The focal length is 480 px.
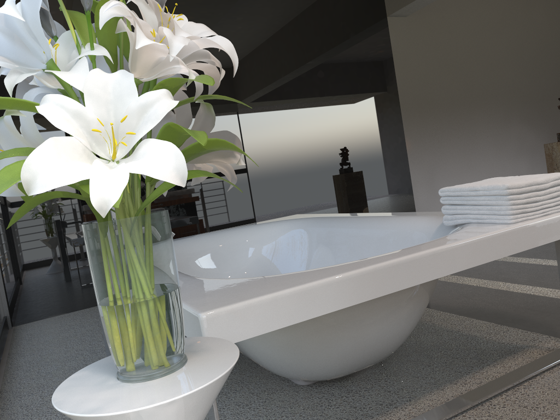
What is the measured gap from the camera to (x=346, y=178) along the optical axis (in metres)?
4.97

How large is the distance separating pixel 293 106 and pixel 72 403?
4202 mm

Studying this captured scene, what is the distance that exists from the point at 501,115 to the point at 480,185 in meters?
4.98

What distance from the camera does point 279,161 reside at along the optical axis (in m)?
4.63

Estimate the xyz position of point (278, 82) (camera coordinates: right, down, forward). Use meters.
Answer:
(-0.02, -1.17, 4.64)

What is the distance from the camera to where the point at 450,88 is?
5.65 m

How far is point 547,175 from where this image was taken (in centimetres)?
163

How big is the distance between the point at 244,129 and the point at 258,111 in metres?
0.23

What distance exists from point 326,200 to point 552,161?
2.01 metres

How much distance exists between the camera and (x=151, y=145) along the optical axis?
0.66 metres

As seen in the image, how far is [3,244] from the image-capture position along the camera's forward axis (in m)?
3.59

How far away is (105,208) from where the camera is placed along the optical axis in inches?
23.6

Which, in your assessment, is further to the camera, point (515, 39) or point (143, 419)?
point (515, 39)

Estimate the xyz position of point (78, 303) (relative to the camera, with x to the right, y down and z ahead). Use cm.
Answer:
(-158, 77, 381)

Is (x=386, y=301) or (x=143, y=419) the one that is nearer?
(x=143, y=419)

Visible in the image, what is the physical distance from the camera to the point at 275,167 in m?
4.61

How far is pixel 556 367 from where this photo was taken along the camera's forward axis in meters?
1.60

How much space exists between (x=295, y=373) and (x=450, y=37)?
512 cm

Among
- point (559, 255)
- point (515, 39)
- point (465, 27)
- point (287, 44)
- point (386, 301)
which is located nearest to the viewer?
point (386, 301)

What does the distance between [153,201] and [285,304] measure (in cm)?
317

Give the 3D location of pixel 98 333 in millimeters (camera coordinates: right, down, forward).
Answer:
(-1126, 796, 3013)

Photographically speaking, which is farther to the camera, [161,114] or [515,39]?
[515,39]

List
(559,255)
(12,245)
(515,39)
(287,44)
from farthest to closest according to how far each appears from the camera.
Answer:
1. (515,39)
2. (287,44)
3. (12,245)
4. (559,255)
